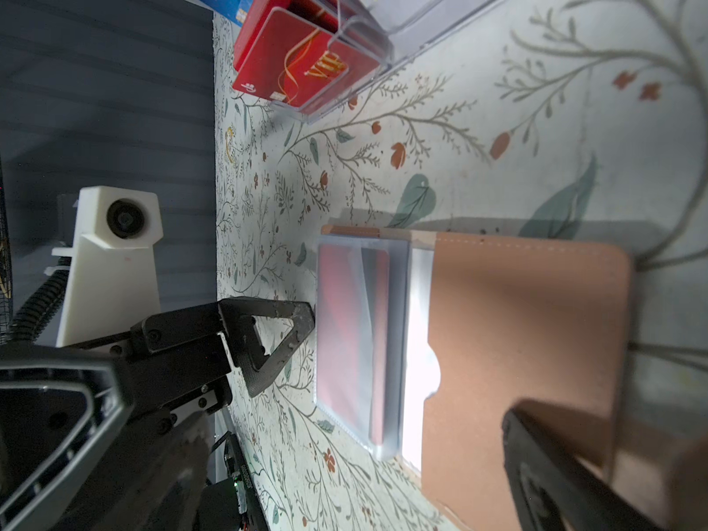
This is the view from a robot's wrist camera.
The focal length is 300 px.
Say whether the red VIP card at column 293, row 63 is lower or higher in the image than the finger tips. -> Higher.
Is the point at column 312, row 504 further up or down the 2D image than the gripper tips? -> Down.
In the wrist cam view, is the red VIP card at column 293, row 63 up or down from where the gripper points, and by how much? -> Up 0.103 m.
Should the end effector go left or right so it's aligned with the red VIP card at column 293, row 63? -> Left.
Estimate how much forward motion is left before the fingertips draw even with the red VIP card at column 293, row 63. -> Around 0.119 m.
